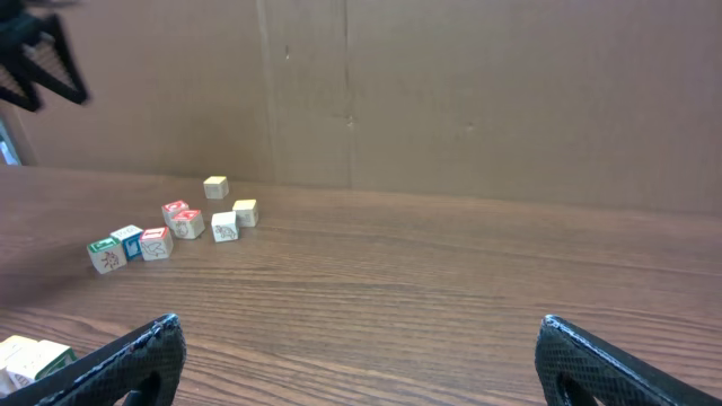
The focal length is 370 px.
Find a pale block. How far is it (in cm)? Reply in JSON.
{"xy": [156, 240], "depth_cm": 45.4}
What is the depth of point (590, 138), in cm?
52.7
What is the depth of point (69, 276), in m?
0.434
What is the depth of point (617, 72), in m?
0.485
